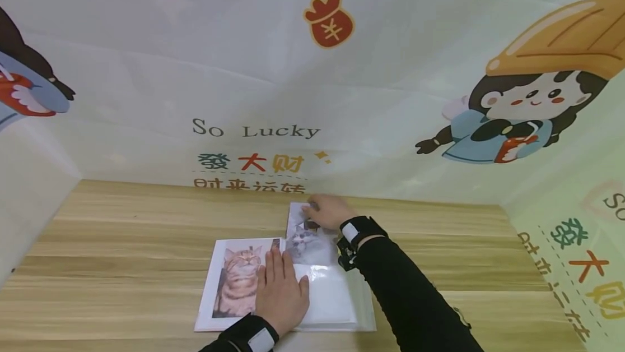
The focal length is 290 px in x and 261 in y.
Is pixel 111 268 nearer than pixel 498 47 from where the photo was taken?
No

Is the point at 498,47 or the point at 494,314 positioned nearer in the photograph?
the point at 498,47

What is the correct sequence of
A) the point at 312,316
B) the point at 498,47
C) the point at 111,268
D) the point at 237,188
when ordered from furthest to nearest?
the point at 237,188, the point at 111,268, the point at 312,316, the point at 498,47

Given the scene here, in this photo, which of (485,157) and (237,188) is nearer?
(485,157)

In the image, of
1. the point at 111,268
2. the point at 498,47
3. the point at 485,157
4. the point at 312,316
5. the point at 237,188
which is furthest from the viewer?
the point at 237,188

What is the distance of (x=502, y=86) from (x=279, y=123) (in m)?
0.348

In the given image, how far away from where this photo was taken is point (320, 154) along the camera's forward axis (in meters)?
0.572

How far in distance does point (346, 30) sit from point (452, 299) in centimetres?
53.9

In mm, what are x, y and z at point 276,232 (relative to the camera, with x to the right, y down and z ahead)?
(-75, 131, 606)

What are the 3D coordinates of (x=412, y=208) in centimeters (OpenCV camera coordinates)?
(23.2, 8.3, 66.8)

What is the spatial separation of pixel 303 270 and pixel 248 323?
5.83 inches

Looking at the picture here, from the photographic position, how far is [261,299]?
0.461 metres

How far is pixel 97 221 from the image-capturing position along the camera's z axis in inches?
22.59

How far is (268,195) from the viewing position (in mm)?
675

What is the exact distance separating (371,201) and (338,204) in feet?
0.412

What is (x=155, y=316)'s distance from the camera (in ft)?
1.534

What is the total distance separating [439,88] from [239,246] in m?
0.465

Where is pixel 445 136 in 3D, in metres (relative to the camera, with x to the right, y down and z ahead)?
(0.240, -0.080, 0.516)

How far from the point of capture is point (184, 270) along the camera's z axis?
53.4 cm

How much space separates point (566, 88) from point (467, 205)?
14.12 inches

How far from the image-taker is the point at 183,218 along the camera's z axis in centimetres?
60.8

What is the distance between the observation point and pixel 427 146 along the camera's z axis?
533 mm

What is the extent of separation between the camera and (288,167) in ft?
1.984
